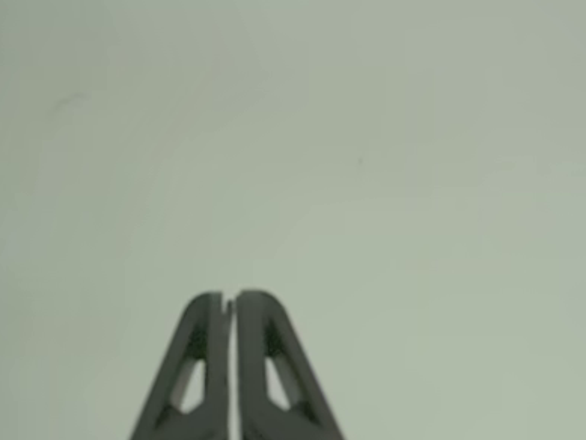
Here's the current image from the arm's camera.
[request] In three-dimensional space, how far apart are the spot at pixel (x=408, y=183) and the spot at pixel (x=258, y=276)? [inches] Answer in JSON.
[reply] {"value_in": 6.1}
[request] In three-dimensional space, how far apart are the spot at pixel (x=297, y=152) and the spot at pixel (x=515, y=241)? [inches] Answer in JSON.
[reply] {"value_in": 8.4}
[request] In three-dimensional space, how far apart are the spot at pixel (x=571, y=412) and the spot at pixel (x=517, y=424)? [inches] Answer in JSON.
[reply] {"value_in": 2.1}
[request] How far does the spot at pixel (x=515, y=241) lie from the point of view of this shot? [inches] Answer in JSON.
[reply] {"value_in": 26.4}
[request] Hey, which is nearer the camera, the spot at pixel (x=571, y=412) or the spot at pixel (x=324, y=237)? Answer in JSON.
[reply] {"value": "spot at pixel (x=324, y=237)"}
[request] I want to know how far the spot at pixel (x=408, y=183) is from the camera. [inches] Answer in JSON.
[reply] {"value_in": 25.1}
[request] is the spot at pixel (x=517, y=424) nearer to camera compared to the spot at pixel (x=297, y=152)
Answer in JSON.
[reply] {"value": false}
